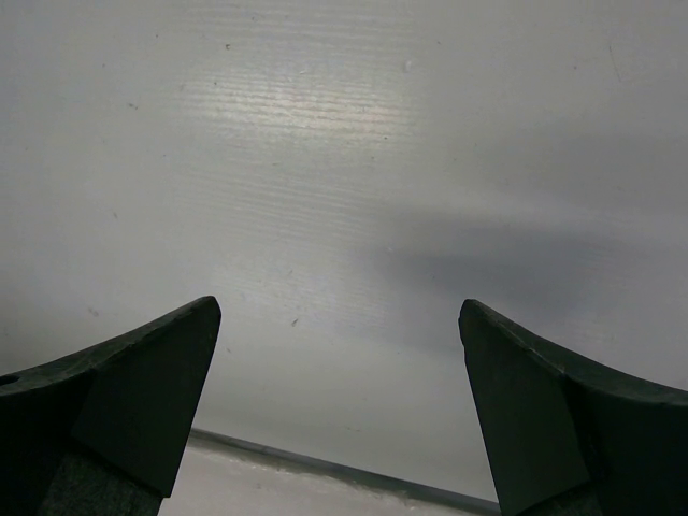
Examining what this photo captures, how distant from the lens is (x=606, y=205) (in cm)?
23.0

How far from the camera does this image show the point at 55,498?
7.5 centimetres

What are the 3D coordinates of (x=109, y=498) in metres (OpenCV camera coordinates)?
(-0.051, 0.051, 0.088)

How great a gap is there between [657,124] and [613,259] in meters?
0.07

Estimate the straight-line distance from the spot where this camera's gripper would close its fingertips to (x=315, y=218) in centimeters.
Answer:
12.4

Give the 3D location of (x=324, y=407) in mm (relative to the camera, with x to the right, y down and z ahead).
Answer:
(-21, 110, 302)

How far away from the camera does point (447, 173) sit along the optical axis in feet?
0.80

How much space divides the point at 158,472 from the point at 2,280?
0.32 meters

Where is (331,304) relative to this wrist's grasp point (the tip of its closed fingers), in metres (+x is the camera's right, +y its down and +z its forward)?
(-0.009, 0.014, 0.129)

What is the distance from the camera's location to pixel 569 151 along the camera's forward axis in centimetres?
22.6

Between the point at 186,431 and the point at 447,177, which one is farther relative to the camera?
the point at 447,177

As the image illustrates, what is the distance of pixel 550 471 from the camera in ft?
0.26

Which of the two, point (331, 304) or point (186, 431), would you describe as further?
point (331, 304)

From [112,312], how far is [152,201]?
3.84 inches

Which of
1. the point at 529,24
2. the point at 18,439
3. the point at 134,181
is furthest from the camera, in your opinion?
the point at 134,181

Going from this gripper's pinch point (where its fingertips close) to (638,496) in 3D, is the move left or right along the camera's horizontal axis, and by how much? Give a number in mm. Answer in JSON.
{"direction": "right", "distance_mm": 46}

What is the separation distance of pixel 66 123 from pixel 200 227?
116 millimetres

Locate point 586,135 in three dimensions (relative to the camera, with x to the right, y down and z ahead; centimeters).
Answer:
(12.4, -6.3, 22.3)

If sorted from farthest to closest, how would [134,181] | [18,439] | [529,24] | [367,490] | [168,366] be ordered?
[367,490] > [134,181] > [529,24] > [168,366] > [18,439]

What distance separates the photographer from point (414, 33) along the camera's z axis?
0.23 metres

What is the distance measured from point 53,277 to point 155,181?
12.5 centimetres

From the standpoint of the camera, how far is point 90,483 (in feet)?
0.27

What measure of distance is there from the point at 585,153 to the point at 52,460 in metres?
0.25

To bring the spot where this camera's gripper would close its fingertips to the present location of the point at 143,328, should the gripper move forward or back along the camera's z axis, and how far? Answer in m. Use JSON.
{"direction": "back", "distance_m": 0.037}

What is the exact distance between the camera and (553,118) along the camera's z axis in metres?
0.22

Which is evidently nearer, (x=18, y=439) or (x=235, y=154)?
(x=18, y=439)

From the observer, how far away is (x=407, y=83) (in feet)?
0.77
